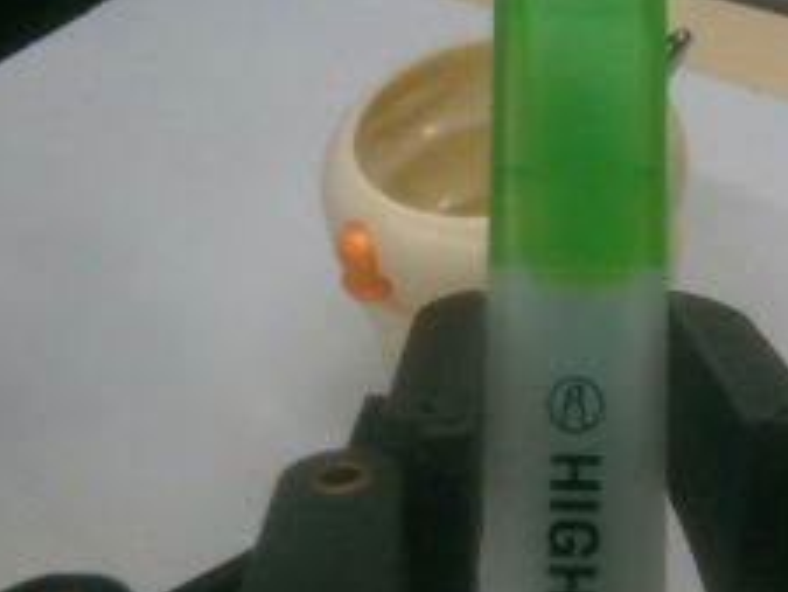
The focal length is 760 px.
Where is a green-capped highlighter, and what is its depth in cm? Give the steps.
Pixel: (576, 250)
Endpoints: (487, 347), (662, 349)
Apparent size = √((662 - 487)² + (349 - 347)²) = 175 px
Real size ≈ 1.9 cm
Depth = focal length · real size / apparent size = 760 · 1.9 / 175 = 8.3 cm
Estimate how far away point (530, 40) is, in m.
0.081
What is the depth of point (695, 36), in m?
0.429
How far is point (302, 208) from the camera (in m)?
0.342
